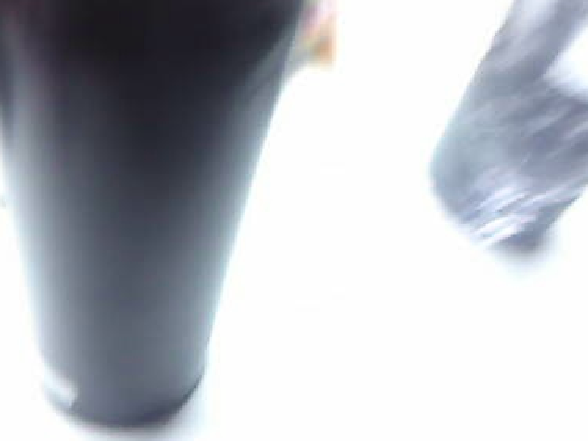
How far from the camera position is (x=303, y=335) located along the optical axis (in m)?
0.284

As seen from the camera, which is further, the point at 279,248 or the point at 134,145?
the point at 279,248

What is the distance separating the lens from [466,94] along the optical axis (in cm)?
29.0

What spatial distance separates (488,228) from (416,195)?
0.126 ft

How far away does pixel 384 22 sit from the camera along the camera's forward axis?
40.2 cm

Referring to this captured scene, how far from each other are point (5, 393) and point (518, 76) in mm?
213

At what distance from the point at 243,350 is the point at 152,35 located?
0.597ft

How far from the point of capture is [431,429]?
0.902 feet

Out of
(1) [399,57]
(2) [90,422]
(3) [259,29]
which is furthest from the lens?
(1) [399,57]

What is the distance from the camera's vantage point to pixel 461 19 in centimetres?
41.9

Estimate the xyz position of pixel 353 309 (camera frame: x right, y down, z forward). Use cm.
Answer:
(2.5, 3.7, 29.6)

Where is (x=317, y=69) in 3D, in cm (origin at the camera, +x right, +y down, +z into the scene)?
(1.2, -7.8, 36.9)

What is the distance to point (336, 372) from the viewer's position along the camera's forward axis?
27.9cm

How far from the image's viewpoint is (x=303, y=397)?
0.270 m

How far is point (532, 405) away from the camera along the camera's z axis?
0.952 feet

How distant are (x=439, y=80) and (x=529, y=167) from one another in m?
0.117

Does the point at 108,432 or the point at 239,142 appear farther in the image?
the point at 108,432

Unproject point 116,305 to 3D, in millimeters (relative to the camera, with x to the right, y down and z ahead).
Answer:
(-44, 21, 177)

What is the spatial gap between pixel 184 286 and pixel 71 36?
0.083 metres

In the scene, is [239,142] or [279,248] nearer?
[239,142]

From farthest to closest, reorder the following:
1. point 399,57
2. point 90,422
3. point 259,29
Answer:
point 399,57
point 90,422
point 259,29

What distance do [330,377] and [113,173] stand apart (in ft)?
0.539

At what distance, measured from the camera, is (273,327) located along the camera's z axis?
0.929 feet
